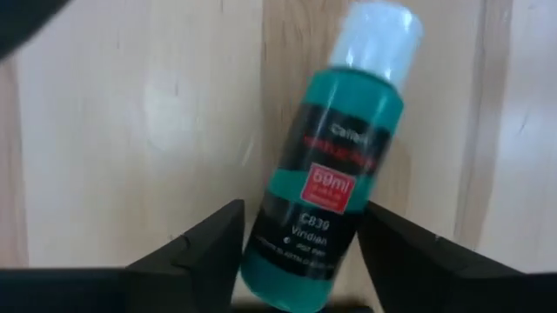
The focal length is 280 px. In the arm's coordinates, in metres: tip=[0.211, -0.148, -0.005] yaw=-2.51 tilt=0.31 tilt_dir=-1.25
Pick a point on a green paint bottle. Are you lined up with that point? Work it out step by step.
Green paint bottle: at (334, 174)
Spot straight below the gripper: (306, 208)
Error right in the picture ≈ 0.003 m
Error up in the picture ≈ 0.015 m
Picture right, in the arm's axes = (cos(yaw), sin(yaw)) = (cos(-2.51), sin(-2.51)) = (-0.807, -0.590)
Picture up, in the arm's axes = (-sin(yaw), cos(yaw)) = (0.590, -0.807)
Move = error right × picture right + error up × picture up = 0.003 × (-0.807, -0.590) + 0.015 × (0.590, -0.807) = (0.006, -0.014) m
Goal = tip + move = (0.211, -0.148) + (0.006, -0.014) = (0.217, -0.162) m
Distance to move = √(0.006² + (-0.014)²) = 0.015 m
Lined up (within 0.02 m)? 0.015 < 0.02, so yes
